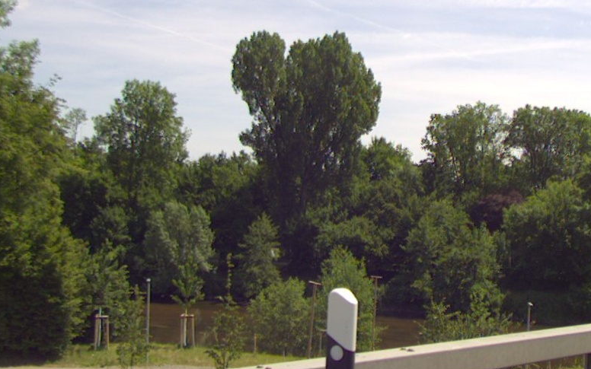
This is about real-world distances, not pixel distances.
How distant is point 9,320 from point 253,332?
15.7 metres

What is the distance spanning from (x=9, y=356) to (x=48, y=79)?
1297 cm

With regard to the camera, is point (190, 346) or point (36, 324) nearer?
point (36, 324)

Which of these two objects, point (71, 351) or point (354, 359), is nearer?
point (71, 351)

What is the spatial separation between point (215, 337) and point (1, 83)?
21.1m

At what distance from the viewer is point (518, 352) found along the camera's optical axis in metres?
42.7

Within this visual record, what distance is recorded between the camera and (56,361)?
35.5 meters

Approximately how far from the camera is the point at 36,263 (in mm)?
35514

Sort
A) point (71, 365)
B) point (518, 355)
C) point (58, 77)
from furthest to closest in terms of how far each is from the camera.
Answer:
1. point (518, 355)
2. point (58, 77)
3. point (71, 365)

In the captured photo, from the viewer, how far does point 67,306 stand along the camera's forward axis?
35633 millimetres

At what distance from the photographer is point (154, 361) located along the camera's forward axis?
36679 mm

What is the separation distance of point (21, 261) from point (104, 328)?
6631 mm

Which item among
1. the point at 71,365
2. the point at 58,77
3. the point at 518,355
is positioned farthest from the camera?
the point at 518,355

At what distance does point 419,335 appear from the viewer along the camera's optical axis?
74.2ft

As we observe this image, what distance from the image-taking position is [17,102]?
117ft

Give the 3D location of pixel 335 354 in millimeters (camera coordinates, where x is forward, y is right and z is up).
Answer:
(45212, 2451, -9948)

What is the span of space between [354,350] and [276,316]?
513 cm

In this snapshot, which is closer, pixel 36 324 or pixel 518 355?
pixel 36 324

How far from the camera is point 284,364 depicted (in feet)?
125

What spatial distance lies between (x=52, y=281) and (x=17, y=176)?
7.93 metres

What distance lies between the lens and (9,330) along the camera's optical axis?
35855 mm

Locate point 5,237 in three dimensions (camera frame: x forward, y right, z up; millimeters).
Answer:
(34942, -13268, -2402)

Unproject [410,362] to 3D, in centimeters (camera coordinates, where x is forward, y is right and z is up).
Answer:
(3944, 615, -912)
